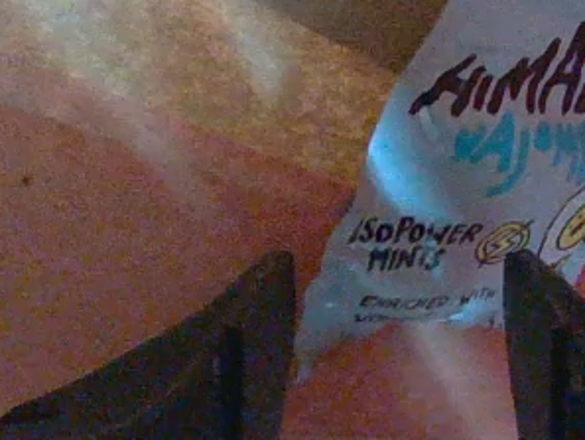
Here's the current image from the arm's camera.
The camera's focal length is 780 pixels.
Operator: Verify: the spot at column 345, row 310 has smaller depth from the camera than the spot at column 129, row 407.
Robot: no
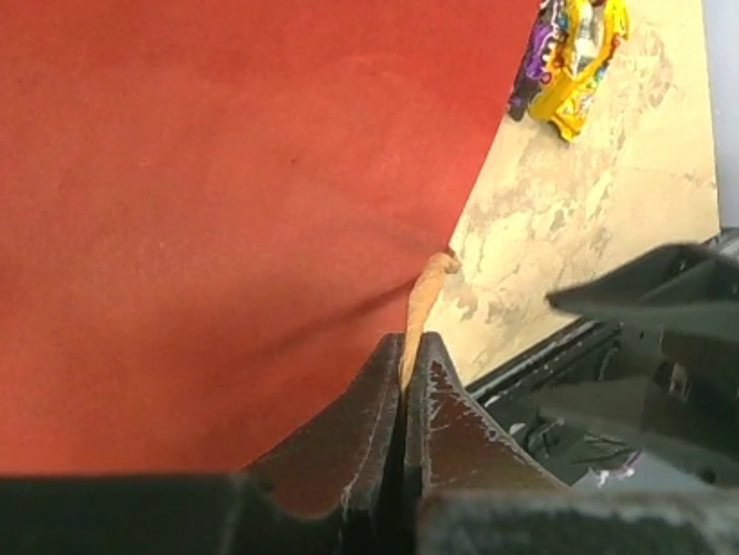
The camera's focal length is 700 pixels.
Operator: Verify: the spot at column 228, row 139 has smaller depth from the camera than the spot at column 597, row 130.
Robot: yes
